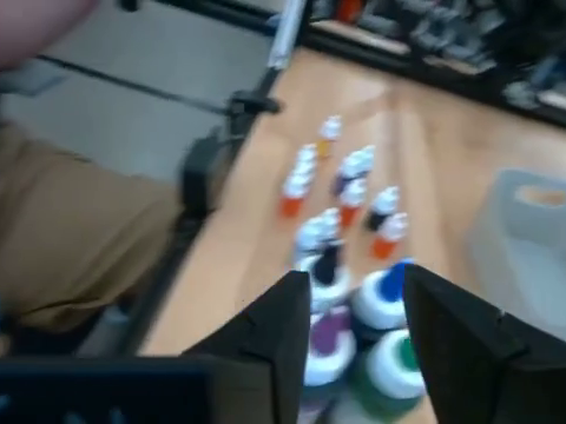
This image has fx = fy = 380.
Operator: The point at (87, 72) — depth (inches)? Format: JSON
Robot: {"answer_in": 75.4}
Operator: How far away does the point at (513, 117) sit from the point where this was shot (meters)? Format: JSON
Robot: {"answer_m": 0.632}
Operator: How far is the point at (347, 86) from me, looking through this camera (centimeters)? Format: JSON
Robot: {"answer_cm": 57.5}
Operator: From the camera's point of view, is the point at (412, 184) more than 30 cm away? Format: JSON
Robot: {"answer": true}
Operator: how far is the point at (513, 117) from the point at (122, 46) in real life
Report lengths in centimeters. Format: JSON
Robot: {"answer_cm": 209.8}
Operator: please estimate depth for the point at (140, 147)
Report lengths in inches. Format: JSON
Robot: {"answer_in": 63.1}
